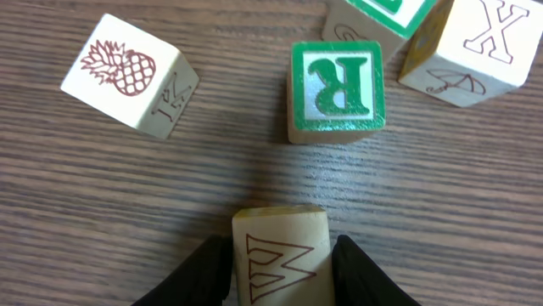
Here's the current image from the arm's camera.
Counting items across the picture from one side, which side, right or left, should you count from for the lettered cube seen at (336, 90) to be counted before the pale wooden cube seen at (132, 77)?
right
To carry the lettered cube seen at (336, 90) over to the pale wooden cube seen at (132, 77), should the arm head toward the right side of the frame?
no
